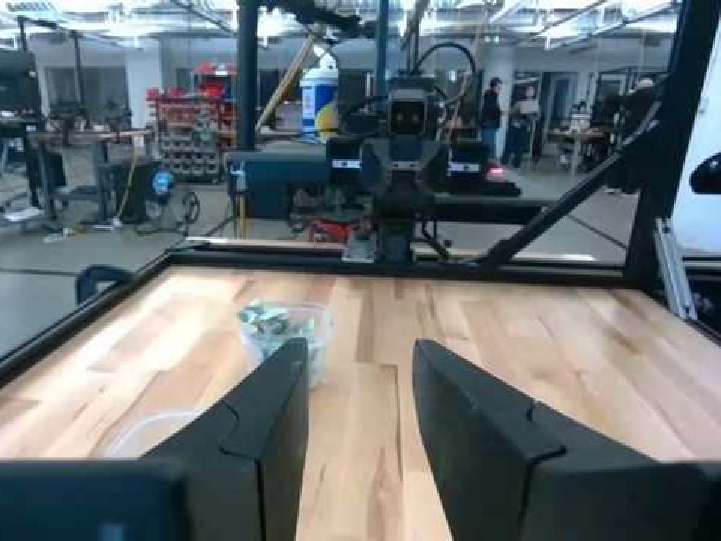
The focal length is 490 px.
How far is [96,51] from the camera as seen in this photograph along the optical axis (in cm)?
349.2

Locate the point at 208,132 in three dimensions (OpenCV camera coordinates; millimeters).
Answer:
(-1057, -949, 3283)

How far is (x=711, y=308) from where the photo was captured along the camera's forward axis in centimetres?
65.2

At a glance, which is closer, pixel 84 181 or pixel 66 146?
pixel 66 146

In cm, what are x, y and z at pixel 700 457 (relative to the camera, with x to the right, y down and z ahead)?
(21.2, 11.7, 32.0)

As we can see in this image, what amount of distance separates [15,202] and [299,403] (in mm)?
4010

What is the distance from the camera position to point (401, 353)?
1.347 ft

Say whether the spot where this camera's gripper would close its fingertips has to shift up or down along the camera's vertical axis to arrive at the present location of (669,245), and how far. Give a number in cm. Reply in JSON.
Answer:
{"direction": "up", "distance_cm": 4.9}

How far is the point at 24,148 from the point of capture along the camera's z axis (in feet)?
9.76

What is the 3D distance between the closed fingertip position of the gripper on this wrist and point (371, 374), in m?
0.28

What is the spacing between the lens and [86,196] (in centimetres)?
314.1

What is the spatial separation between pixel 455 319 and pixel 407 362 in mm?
94

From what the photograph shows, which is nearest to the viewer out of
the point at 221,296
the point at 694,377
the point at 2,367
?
the point at 2,367

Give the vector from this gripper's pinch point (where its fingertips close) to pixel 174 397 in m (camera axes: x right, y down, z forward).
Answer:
(-0.135, 0.072, 0.231)

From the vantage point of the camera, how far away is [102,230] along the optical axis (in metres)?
2.91

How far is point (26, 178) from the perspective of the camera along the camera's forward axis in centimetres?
331.0

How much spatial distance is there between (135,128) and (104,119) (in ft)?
0.78

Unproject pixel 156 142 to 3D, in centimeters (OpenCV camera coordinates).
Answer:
(-143.4, -90.3, 330.7)

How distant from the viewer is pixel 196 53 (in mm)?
3602

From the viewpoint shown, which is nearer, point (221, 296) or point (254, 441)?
point (254, 441)

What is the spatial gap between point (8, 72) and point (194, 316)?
339.6 cm

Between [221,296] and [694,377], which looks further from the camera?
[221,296]

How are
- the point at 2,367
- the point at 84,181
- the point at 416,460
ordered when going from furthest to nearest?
the point at 84,181 > the point at 2,367 > the point at 416,460

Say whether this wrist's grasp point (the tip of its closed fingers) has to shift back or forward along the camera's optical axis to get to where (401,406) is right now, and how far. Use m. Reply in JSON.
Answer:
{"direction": "forward", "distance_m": 0.239}

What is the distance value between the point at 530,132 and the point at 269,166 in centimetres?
303.6

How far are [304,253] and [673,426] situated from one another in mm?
409

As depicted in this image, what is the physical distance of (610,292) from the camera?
0.57 meters
